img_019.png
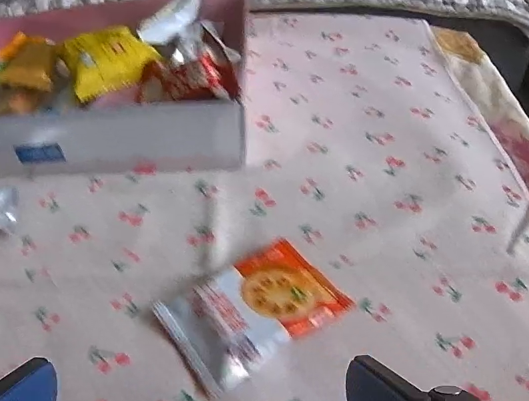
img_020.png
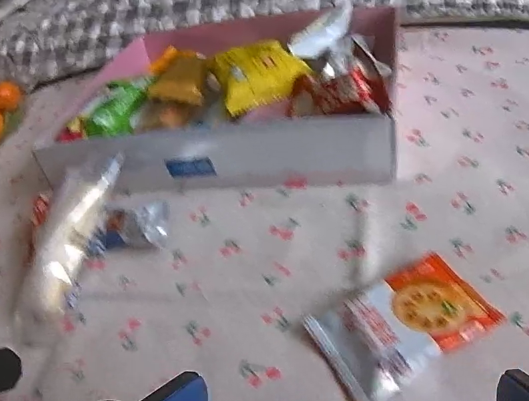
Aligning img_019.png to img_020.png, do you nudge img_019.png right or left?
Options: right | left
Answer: right
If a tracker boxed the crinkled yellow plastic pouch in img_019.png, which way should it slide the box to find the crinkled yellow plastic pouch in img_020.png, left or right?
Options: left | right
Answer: right
